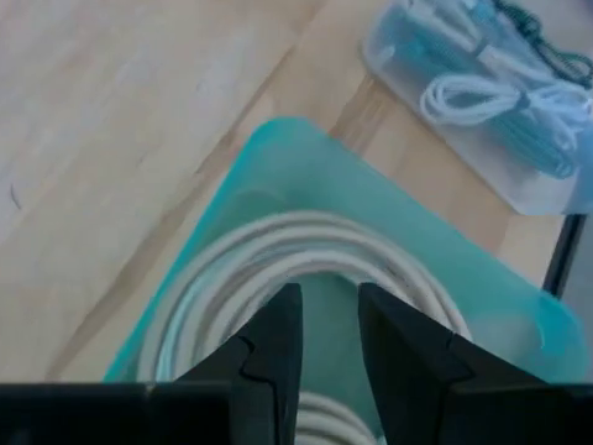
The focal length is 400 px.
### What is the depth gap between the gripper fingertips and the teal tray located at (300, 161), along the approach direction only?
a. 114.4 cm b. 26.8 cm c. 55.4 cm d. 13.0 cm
d

